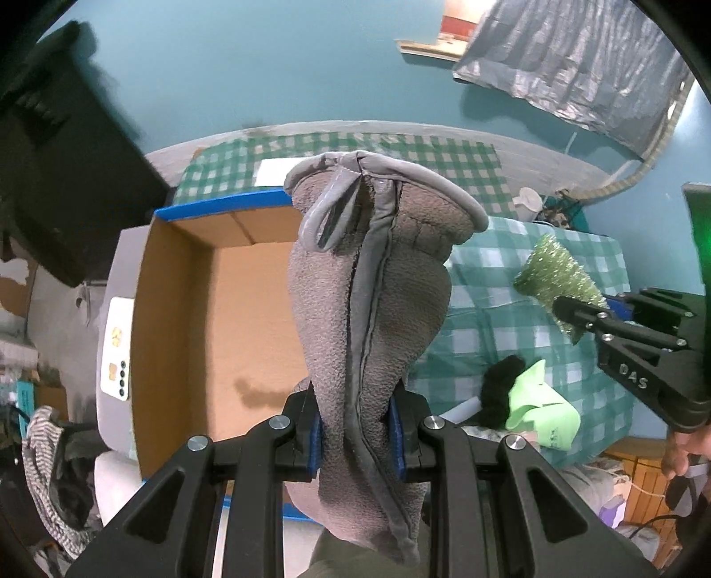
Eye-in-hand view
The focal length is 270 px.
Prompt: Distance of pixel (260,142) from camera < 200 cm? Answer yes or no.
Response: yes

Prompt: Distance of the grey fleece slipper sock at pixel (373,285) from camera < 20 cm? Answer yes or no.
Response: yes

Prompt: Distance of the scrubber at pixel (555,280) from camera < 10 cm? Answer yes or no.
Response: no

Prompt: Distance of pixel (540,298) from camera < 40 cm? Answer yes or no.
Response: yes

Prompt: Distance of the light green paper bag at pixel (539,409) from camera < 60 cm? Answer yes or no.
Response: yes

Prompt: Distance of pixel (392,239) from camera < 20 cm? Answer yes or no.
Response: yes

